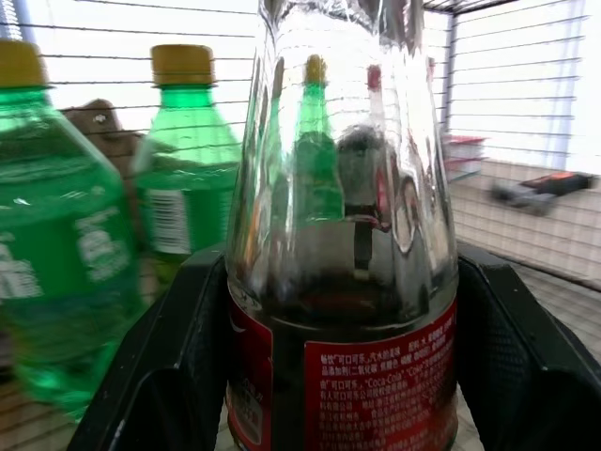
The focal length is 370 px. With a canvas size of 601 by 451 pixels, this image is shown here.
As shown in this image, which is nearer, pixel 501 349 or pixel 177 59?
pixel 501 349

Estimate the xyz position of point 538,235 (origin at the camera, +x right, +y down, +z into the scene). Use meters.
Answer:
(0.250, 0.010, 0.389)

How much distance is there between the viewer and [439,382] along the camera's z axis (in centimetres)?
6.7

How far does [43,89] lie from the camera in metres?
0.153

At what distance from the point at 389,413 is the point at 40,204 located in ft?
0.452

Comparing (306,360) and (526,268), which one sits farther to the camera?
(526,268)

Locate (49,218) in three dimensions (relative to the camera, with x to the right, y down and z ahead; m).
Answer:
(-0.093, -0.003, 0.135)

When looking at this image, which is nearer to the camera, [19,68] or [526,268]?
[19,68]

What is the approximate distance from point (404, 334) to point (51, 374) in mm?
169

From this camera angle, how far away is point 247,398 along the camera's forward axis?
0.069 meters

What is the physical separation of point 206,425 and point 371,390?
0.099 feet

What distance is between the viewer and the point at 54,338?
151mm

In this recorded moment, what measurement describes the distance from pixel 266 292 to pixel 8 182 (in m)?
0.125

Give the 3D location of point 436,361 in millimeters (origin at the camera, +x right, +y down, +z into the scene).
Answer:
(24, 24, 65)

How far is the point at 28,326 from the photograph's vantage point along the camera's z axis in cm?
14.7

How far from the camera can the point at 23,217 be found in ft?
0.431

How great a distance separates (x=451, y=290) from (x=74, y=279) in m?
0.142

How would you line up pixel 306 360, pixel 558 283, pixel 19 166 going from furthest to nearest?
pixel 558 283
pixel 19 166
pixel 306 360

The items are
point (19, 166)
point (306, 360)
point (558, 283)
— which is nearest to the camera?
point (306, 360)

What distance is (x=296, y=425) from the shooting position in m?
0.063

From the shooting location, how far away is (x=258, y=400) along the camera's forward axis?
0.219 feet

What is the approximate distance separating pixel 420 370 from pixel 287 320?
2.4 cm

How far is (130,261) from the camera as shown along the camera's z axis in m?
0.171
